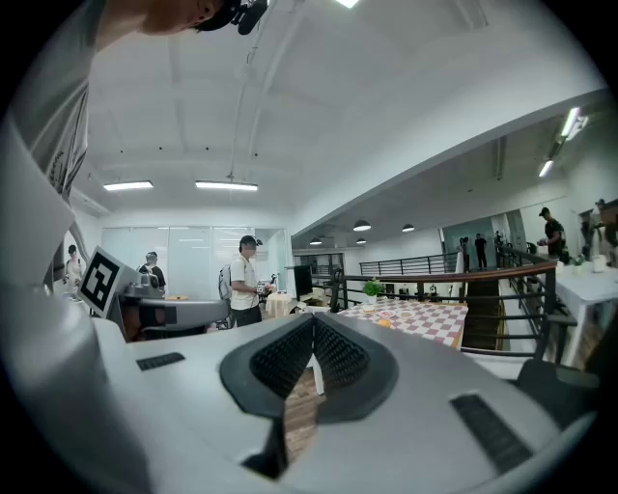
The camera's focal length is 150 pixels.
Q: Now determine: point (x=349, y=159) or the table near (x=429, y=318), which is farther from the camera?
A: Point (x=349, y=159)
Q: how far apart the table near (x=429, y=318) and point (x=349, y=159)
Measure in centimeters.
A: Around 232.7 centimeters
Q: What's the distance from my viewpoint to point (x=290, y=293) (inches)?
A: Around 77.0 inches
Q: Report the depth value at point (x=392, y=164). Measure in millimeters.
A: Around 1486 millimeters
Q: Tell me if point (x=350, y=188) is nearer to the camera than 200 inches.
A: Yes
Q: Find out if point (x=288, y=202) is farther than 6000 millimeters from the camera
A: No
